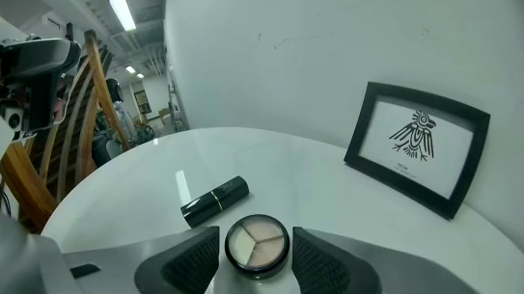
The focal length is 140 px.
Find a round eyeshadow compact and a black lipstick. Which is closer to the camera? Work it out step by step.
Round eyeshadow compact: pixel (258, 246), depth ≈ 10.9 cm
Black lipstick: pixel (214, 201), depth ≈ 14.2 cm
Compare the depths: 10.9 < 14.2
Closer: round eyeshadow compact
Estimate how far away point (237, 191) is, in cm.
15.3
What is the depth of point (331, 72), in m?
0.192
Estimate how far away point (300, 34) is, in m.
0.204
